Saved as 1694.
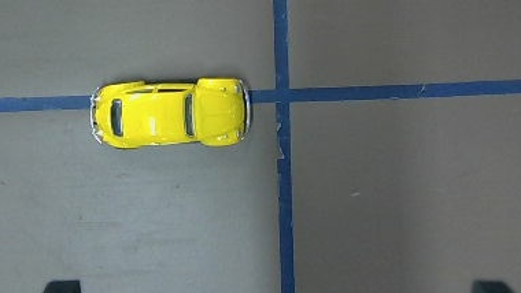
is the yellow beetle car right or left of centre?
left

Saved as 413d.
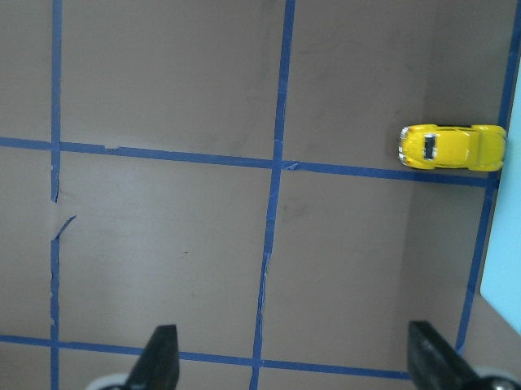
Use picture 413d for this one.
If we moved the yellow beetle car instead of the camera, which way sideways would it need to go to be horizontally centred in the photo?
left

